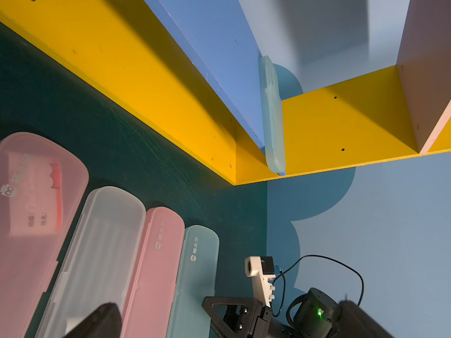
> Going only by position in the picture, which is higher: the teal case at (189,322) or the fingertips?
the fingertips
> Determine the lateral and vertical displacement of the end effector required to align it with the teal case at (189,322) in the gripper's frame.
left 2.5in / down 10.2in
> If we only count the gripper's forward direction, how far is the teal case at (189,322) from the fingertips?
6.2in
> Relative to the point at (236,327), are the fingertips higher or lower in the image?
higher
